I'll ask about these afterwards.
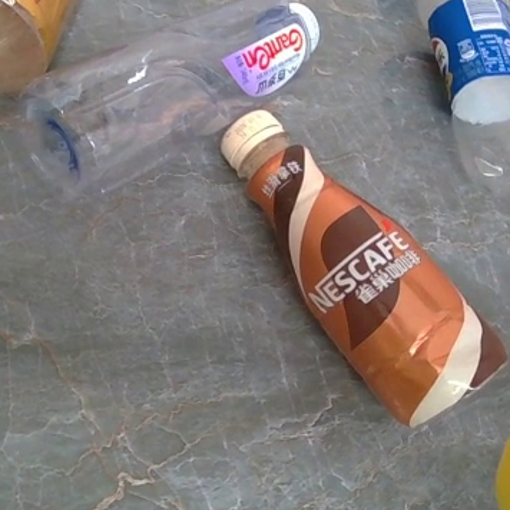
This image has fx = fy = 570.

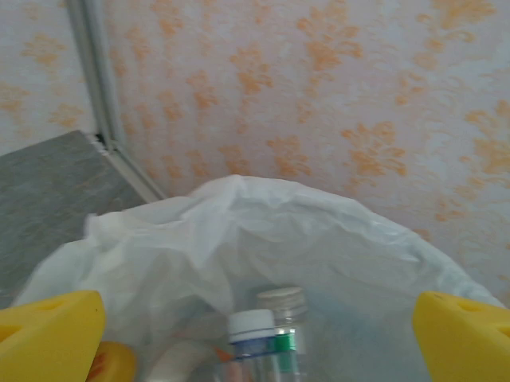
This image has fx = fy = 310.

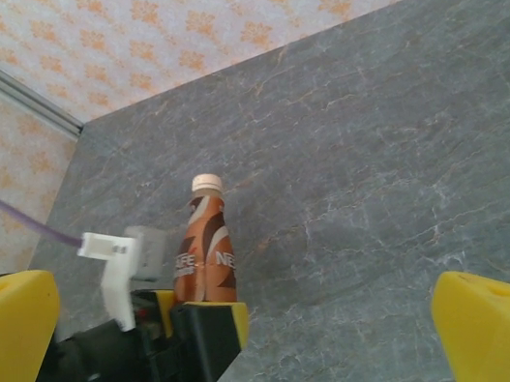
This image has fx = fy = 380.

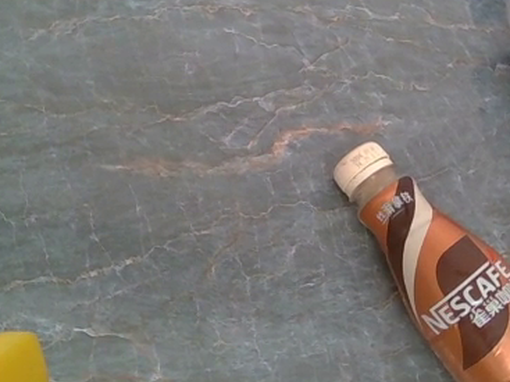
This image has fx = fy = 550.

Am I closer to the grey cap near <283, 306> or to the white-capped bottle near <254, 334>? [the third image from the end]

The white-capped bottle.

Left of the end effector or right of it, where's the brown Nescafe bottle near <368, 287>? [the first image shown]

Right.

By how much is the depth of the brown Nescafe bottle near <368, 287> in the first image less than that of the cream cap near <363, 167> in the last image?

5.4 centimetres.

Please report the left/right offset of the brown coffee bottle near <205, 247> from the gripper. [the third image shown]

Left: 3.5 centimetres.

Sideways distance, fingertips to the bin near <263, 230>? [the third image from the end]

Right: 0.3 centimetres.

